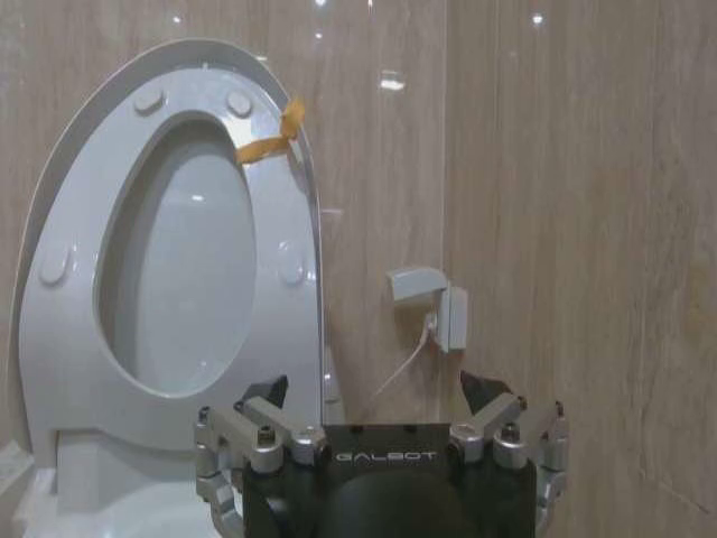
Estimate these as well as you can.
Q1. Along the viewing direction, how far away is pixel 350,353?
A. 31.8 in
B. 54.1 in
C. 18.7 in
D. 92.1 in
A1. A. 31.8 in

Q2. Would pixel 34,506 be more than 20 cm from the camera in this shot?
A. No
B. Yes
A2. B. Yes

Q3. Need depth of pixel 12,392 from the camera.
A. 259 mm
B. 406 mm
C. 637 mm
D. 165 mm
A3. B. 406 mm

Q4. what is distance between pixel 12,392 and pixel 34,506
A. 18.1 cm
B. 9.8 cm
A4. B. 9.8 cm

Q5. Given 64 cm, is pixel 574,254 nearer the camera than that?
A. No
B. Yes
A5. B. Yes

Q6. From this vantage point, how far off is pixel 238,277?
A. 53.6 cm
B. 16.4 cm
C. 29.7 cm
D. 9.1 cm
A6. A. 53.6 cm

